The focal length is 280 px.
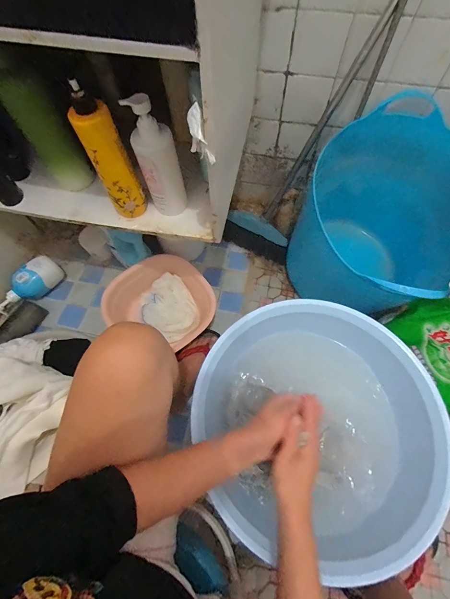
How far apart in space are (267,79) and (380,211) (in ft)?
1.508

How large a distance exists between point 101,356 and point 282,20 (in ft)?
2.455

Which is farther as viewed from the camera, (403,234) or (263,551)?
(403,234)

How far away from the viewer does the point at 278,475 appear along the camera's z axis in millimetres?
351

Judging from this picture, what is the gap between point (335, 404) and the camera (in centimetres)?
55.2

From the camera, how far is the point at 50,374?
53.3cm

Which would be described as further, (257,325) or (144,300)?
(144,300)

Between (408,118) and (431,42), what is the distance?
14.4 centimetres

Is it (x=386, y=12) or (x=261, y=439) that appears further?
(x=386, y=12)

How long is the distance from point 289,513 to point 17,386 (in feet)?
1.560

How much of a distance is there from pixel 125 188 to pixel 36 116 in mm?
216

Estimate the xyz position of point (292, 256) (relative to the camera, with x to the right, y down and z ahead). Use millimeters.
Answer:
(207, -133, 848)

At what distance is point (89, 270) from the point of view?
89.6 centimetres

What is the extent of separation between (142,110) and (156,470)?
48.8 centimetres

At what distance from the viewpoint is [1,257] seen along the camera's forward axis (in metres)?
0.850

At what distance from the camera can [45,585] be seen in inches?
8.14

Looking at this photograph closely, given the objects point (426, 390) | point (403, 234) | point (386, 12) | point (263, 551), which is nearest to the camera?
point (263, 551)

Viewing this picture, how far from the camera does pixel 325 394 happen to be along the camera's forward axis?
565mm

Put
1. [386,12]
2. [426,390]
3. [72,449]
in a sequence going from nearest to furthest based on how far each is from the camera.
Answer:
[72,449] < [426,390] < [386,12]

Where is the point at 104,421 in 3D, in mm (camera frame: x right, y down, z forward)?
(-140, 143, 325)

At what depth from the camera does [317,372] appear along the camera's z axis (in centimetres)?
57.6

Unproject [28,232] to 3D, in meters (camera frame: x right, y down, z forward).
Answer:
(-0.607, -0.208, 0.859)

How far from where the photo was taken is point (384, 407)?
0.494 m
